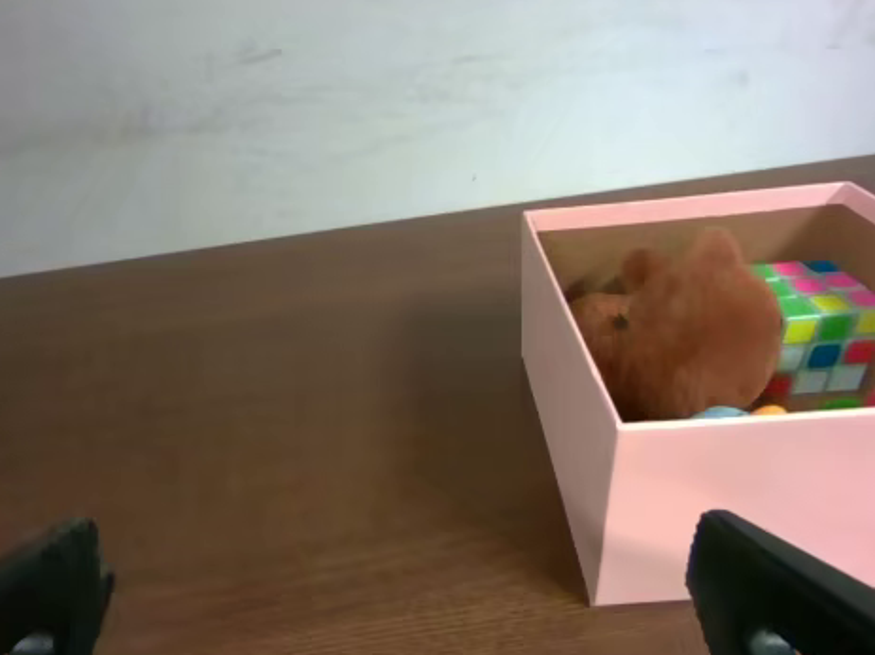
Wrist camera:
distance gripper fingertips→the brown plush toy at (681, 335)?
=> 0.243 meters
distance gripper fingertips→the pastel puzzle cube at (832, 312)?
=> 0.320 meters
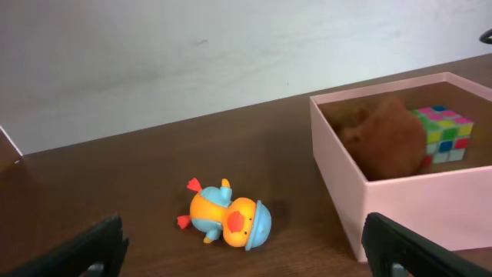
distance gripper fingertips→the colourful puzzle cube at (448, 127)?
=> 0.327 meters
distance gripper fingertips→the duck toy at (238, 218)?
=> 0.172 meters
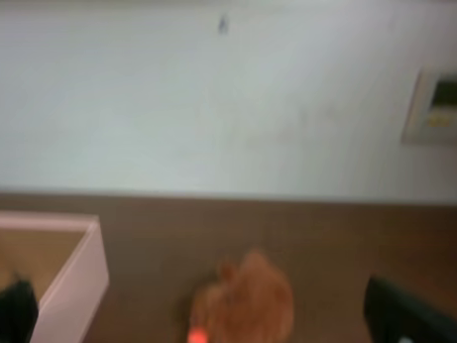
distance gripper fingertips→the brown plush toy at (242, 308)?
=> 0.263 meters
